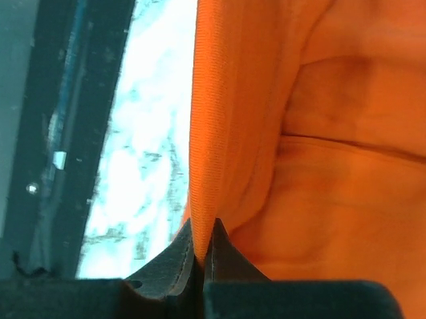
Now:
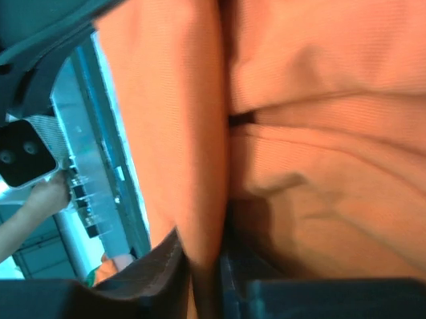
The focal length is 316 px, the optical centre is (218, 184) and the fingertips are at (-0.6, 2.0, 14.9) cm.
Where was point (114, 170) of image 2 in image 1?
[52, 153]
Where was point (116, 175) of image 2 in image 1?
[51, 160]
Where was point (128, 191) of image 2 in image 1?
[63, 184]
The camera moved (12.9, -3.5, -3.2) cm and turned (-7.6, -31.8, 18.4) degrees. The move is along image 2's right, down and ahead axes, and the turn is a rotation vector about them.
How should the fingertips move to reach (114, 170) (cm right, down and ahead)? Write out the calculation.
Same point in image 1: (52, 153)
Lens distortion: small
With the camera's turn undone = (52, 153) rotated by (7.6, 31.8, -18.4) degrees = (230, 138)
Parallax in x = 230 − 114 = 116 px
Pixels from centre = 230 − 218 = 12 px
Depth = (focal length × move right − pixels from centre × move ahead) / parallax = (316 × 12.9 − 12 × (-3.2)) / 116 = (4076.4 − (-38.4)) / 116 = 4114.8 / 116 = 35.5 cm
Right of the camera = (x − centre x) × depth / focal length = (114 − 218) × 35.5 / 316 = -11.7 cm
Down from the camera = (y − centre y) × depth / focal length = (170 − 184) × 35.5 / 316 = -1.6 cm
Offset = (right, down, depth) − fingertips = (-11.7, -1.6, 35.5) − (-0.6, 2.0, 14.9) = (-11.1, -3.6, 20.6) cm
Between the fingers? no
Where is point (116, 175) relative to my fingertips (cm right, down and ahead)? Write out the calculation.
Same point in image 1: (51, 160)
Lens distortion: small
With the camera's turn undone = (51, 160) rotated by (7.6, 31.8, -18.4) degrees = (231, 144)
Parallax in x = 231 − 116 = 115 px
Pixels from centre = 231 − 218 = 13 px
Depth = (focal length × move right − pixels from centre × move ahead) / parallax = (316 × 12.9 − 13 × (-3.2)) / 115 = (4076.4 − (-41.6)) / 115 = 4118 / 115 = 35.8 cm
Right of the camera = (x − centre x) × depth / focal length = (116 − 218) × 35.8 / 316 = -11.6 cm
Down from the camera = (y − centre y) × depth / focal length = (175 − 184) × 35.8 / 316 = -1.0 cm
Offset = (right, down, depth) − fingertips = (-11.6, -1.0, 35.8) − (-0.6, 2.0, 14.9) = (-11.0, -3.0, 20.9) cm
Between the fingers? no
